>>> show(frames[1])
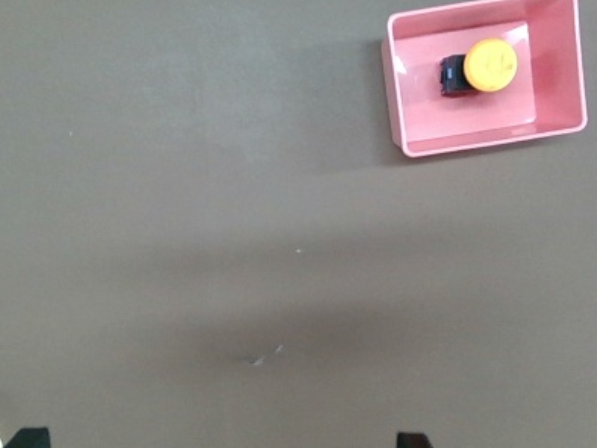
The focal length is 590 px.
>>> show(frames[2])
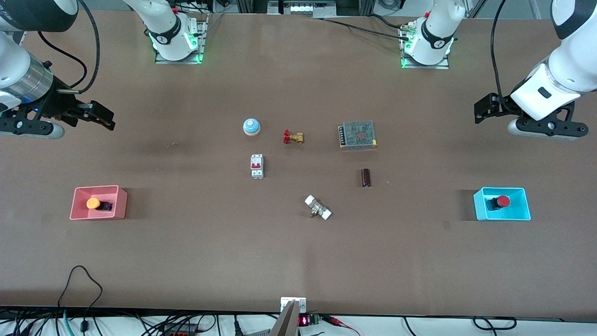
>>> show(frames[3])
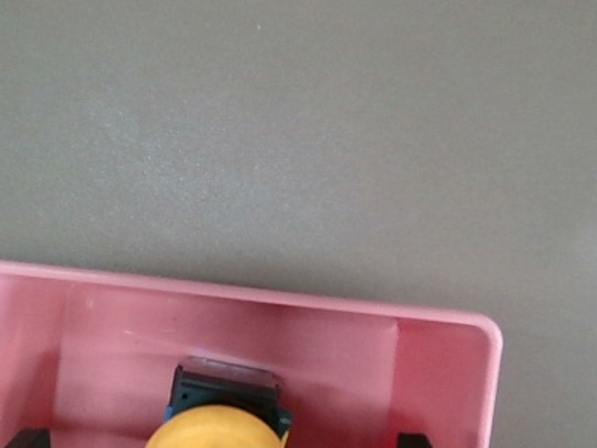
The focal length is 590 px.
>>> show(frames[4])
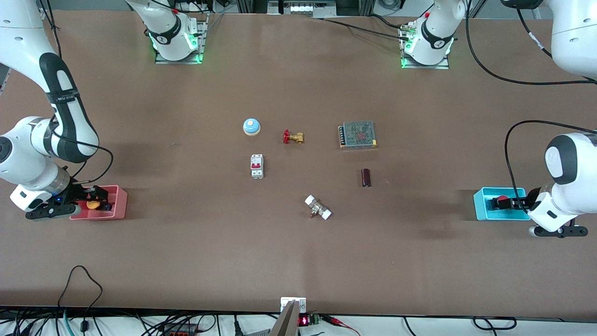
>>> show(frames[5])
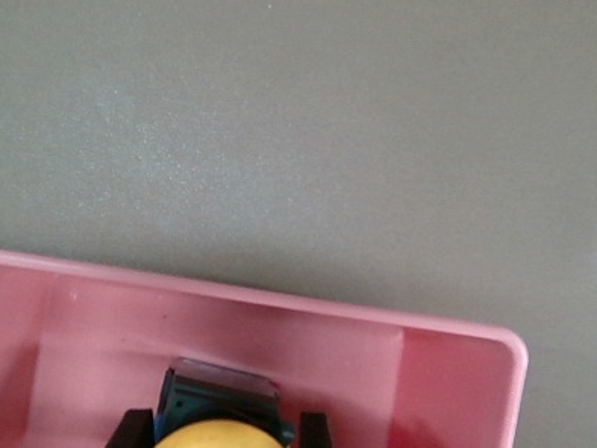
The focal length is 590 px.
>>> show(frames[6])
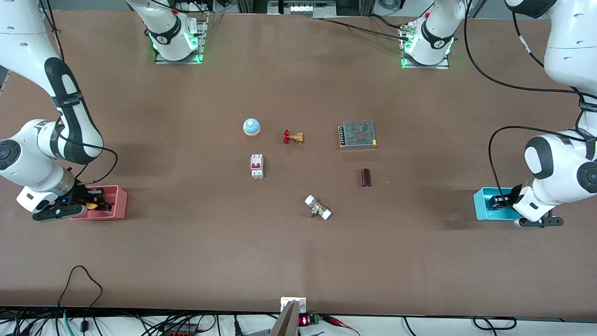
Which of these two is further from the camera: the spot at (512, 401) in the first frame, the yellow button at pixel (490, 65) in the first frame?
the spot at (512, 401) in the first frame
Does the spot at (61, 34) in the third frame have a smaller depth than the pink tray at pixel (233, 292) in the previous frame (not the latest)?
nope
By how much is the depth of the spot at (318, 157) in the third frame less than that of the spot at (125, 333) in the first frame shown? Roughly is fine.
0.31 m
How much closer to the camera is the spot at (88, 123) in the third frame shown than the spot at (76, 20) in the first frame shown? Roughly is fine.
0.28 m
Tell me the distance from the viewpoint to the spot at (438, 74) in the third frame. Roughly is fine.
approx. 0.23 m
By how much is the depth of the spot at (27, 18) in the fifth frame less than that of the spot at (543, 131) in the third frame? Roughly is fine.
0.04 m
